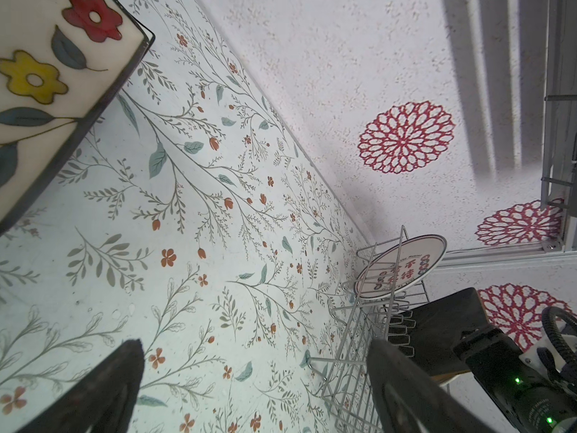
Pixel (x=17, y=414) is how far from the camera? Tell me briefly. The distance between the lens and pixel (x=17, y=414) is 0.120 m.
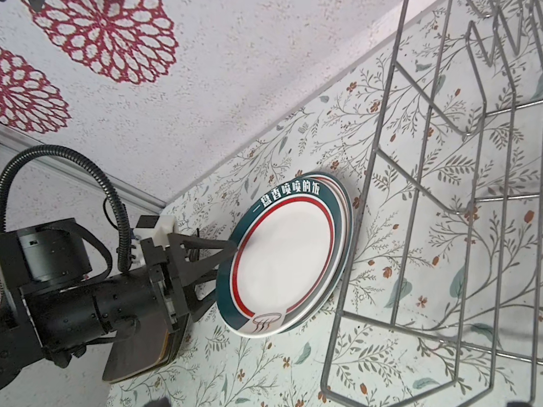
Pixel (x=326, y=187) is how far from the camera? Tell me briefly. The distance between the lens and pixel (x=326, y=187) is 0.420 m.
